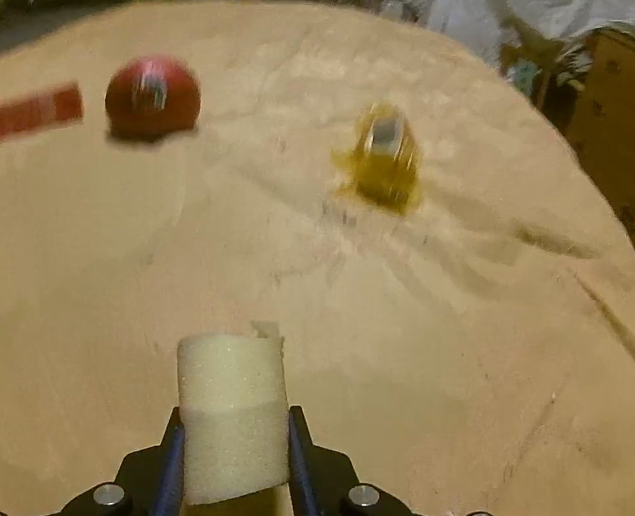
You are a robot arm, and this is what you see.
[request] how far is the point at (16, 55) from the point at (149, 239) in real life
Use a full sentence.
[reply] As the crow flies, the point at (149, 239) to the point at (16, 55) is 785 millimeters.
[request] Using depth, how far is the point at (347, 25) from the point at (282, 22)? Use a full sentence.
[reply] Measured in 3D, the distance from the point at (347, 25) to the point at (282, 22) is 167 millimeters.
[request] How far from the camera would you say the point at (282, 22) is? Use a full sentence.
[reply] From the lens, the point at (282, 22) is about 801 millimeters away.
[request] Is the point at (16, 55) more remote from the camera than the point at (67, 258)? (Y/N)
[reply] Y
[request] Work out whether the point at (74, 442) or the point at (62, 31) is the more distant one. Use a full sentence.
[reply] Of the point at (74, 442) and the point at (62, 31), the one farther from the camera is the point at (62, 31).
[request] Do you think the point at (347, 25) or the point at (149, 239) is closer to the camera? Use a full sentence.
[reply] Weighing the point at (347, 25) against the point at (149, 239) for camera distance, the nearer is the point at (149, 239).
